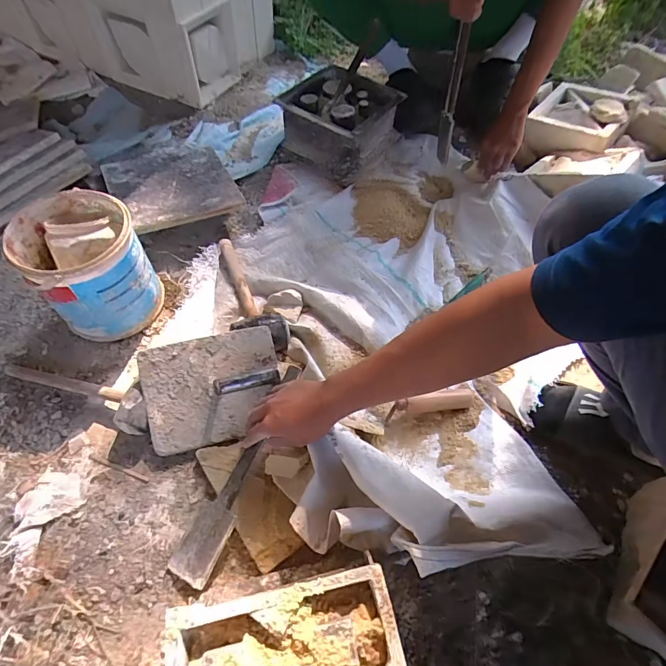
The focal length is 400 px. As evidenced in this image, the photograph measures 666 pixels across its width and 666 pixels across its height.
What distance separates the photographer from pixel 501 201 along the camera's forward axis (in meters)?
0.930

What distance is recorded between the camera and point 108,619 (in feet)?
1.670

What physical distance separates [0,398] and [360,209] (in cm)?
77.7

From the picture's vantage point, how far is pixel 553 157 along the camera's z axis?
3.328ft

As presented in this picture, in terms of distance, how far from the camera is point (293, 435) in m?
0.520

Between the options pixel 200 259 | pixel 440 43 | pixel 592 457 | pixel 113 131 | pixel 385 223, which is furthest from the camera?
pixel 440 43

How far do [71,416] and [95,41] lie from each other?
0.966 meters

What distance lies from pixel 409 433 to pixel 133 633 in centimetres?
46.1

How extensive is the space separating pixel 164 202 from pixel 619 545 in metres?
0.963

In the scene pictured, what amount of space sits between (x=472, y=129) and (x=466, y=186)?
0.244 m

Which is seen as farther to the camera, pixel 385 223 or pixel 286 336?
pixel 385 223

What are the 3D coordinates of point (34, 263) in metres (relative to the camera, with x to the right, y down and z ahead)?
(-0.492, -0.115, 0.659)

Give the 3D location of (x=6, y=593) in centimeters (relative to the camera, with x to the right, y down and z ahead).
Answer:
(-40.9, 32.7, 50.1)

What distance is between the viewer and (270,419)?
521mm

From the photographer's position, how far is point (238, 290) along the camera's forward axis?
771 millimetres

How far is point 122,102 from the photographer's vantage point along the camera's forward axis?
1.076 m

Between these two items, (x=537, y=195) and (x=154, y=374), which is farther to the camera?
(x=537, y=195)

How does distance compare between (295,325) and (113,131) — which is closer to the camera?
(295,325)

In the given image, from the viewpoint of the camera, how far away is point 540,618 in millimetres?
522

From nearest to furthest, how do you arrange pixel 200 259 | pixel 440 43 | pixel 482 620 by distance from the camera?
pixel 482 620 < pixel 200 259 < pixel 440 43

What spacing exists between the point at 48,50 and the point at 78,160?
56.0 cm

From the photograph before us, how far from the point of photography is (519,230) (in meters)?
0.891

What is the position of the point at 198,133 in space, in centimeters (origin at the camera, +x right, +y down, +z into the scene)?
(-35.2, -52.2, 104.7)
